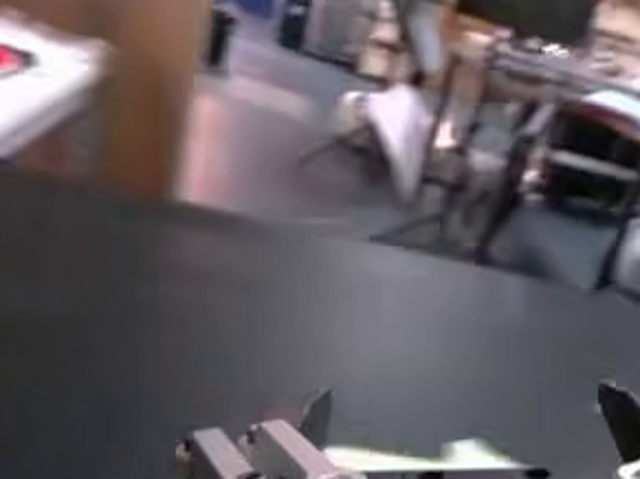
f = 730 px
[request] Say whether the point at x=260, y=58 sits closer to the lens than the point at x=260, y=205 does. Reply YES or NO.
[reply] NO
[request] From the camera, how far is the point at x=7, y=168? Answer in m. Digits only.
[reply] 0.62
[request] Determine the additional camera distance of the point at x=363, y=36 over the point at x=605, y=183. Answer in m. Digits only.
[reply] 2.12
